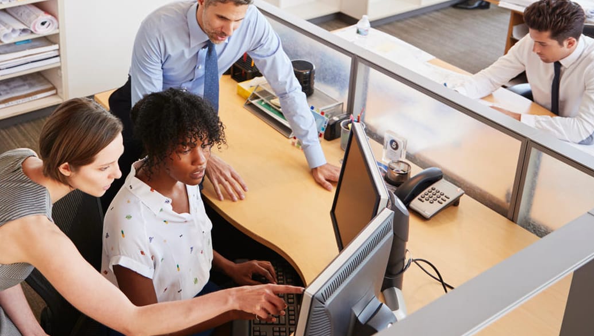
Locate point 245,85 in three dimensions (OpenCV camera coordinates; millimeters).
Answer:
(-212, -339, 2995)

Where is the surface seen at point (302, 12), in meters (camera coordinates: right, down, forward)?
(0.04, -1.13, 5.33)

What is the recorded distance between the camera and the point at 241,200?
2377 millimetres

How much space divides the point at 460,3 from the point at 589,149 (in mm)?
3364

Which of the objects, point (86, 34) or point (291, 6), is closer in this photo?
point (86, 34)

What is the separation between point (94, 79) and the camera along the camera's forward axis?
13.4 ft

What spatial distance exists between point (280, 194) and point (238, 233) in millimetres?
316

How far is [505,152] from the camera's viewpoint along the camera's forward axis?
2.18 metres

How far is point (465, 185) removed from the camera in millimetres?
2420

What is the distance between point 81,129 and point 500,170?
4.17ft

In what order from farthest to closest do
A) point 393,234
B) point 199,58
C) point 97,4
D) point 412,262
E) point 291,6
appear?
point 291,6, point 97,4, point 199,58, point 412,262, point 393,234

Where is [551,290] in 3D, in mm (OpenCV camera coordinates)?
(705, 337, 2047)

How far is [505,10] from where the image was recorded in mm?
5888

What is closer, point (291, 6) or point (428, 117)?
point (428, 117)

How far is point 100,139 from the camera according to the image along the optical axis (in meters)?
1.62

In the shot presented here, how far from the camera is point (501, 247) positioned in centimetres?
217

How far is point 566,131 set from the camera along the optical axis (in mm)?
2882

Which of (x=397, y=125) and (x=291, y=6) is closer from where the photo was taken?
(x=397, y=125)

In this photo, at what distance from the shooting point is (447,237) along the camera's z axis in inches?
87.3

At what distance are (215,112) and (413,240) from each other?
71 centimetres

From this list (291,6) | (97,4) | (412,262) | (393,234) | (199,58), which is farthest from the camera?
(291,6)

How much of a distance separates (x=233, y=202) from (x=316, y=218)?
28 cm

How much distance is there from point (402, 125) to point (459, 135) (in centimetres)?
27
